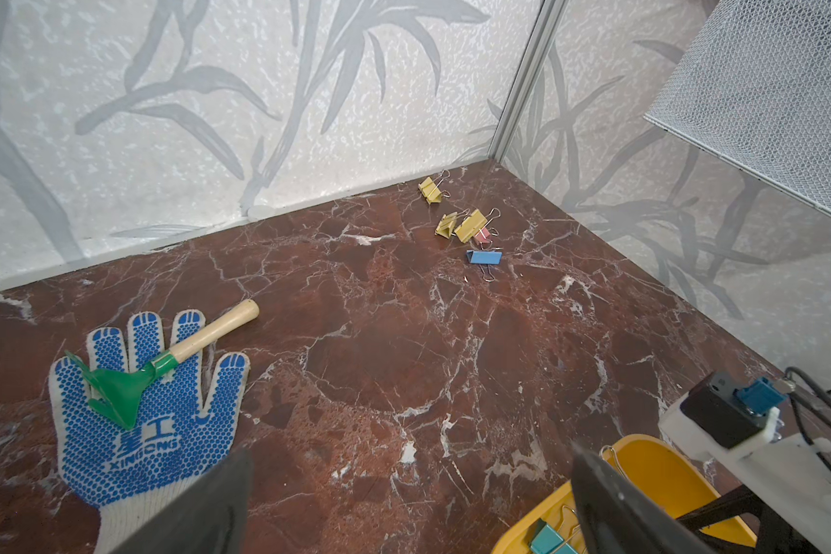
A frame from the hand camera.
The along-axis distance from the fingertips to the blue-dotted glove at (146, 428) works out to 13.6cm.
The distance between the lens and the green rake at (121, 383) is 29.6cm.
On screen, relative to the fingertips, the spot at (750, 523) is lower.
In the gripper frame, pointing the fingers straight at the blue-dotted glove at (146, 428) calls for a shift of 22.5cm left and 14.2cm down.
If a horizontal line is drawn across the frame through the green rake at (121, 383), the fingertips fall below it.
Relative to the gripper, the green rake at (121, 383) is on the left.
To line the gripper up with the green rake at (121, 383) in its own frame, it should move 26.0cm left and 12.1cm down.
